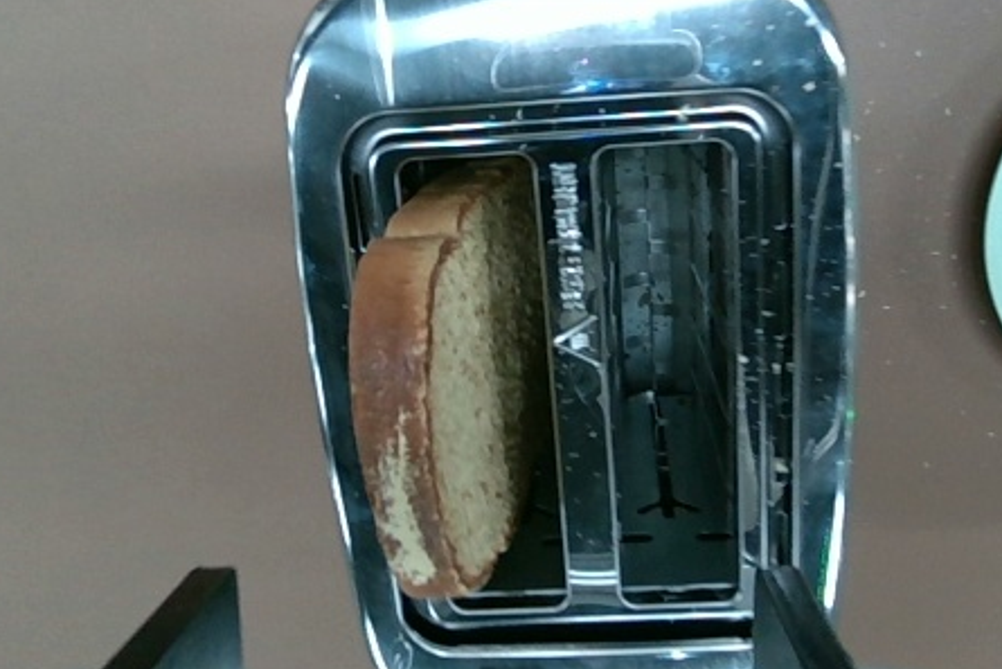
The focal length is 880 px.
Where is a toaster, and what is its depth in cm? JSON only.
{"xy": [654, 59], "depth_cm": 21.8}
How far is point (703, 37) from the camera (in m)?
0.216
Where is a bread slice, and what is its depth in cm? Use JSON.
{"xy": [444, 325], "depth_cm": 21.1}
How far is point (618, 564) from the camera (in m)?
0.260
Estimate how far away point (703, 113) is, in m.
0.222
